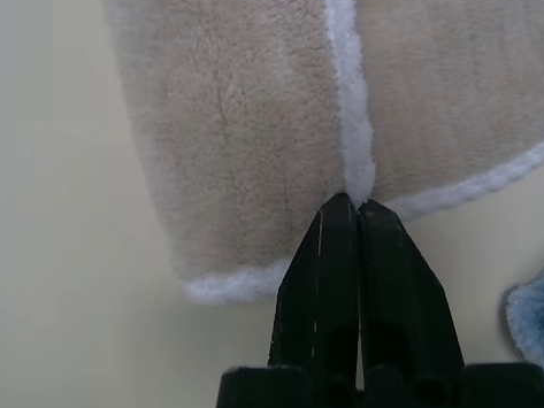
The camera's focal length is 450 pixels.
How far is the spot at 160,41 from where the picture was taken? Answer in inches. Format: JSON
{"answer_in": 4.7}
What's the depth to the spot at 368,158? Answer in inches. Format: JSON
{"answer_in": 5.2}
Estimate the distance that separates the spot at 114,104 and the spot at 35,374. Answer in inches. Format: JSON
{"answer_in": 3.3}
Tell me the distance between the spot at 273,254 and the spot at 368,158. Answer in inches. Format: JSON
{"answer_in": 1.6}
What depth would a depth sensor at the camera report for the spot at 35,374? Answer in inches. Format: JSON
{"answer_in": 5.6}
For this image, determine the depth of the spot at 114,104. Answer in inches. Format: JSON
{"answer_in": 5.3}
